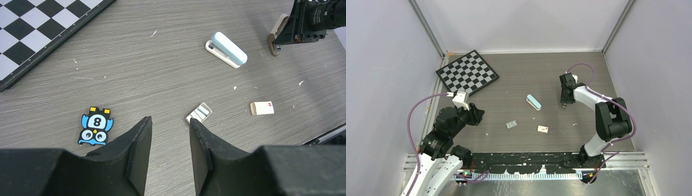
What is the separation between the fingertips and the black-and-blue owl gadget near (x=96, y=126) in inches?

8.4

